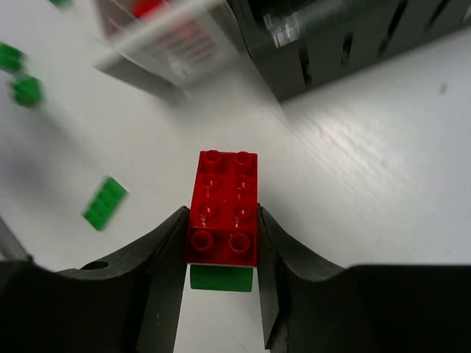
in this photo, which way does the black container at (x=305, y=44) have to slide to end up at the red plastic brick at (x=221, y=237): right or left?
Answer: Left
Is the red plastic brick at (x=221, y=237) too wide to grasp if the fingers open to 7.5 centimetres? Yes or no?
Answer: No
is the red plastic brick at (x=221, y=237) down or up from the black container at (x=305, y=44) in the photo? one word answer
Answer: Down
